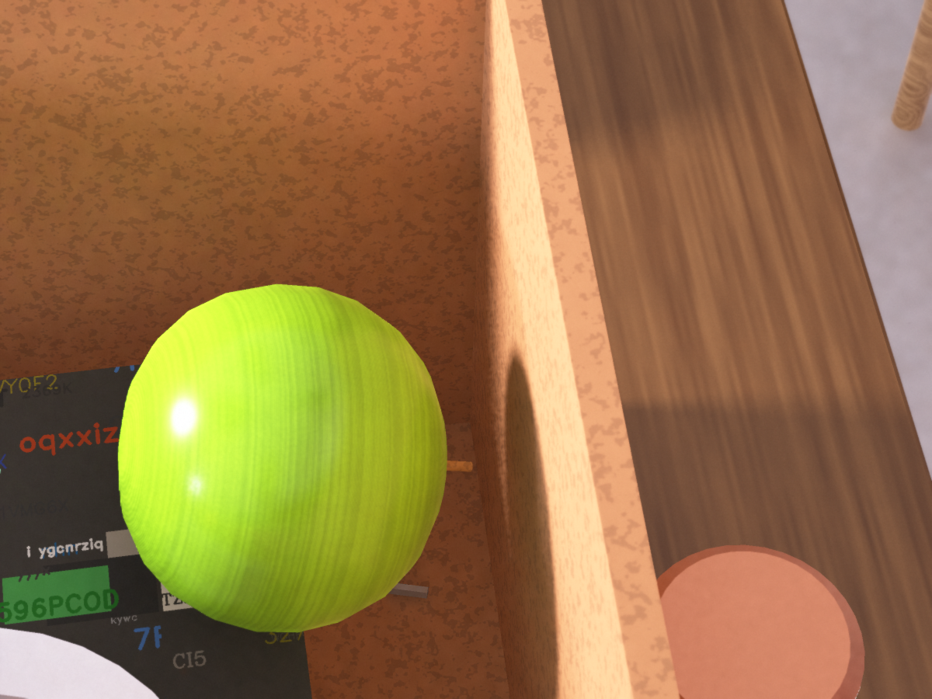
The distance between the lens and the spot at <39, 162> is 52 centimetres.
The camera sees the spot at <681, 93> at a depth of 74 centimetres.
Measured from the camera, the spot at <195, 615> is 51 centimetres away.
